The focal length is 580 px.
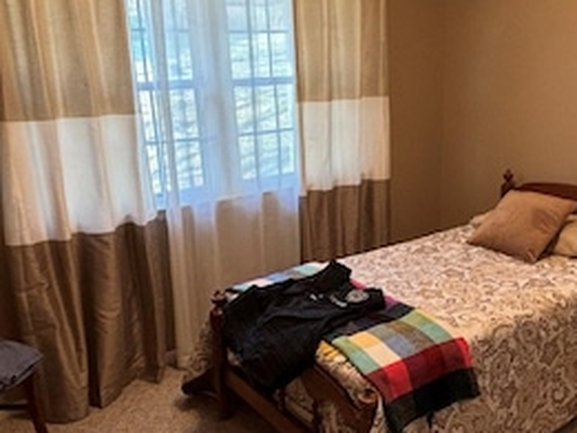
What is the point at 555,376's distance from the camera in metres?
2.23

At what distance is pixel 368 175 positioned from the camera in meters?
3.51

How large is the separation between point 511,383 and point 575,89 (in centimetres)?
179

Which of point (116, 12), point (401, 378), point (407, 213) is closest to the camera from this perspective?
point (401, 378)

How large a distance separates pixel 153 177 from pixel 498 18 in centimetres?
222

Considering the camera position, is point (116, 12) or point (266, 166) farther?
point (266, 166)

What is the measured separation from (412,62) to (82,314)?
8.02ft

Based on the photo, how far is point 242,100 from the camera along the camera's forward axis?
3023 mm

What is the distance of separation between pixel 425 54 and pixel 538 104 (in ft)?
2.70

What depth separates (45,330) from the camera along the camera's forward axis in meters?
2.61

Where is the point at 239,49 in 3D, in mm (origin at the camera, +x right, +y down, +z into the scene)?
(-224, -839, 2949)

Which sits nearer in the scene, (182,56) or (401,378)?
(401,378)

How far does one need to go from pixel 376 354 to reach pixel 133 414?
1412 mm

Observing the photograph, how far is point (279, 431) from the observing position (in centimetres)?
225

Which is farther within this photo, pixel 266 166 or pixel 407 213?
pixel 407 213

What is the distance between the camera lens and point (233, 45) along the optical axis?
2.93 metres

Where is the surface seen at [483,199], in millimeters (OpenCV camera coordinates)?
(1299, -108, 3695)

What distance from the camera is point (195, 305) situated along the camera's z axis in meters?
3.07

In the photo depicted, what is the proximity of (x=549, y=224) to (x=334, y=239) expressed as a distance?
4.13 feet

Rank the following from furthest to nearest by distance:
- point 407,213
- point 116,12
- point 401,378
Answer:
point 407,213, point 116,12, point 401,378

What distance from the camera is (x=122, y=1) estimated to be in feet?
8.47

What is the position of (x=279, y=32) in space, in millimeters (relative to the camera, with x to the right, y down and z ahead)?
(-25, -960, 3035)

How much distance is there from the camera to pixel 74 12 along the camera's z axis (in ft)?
8.18
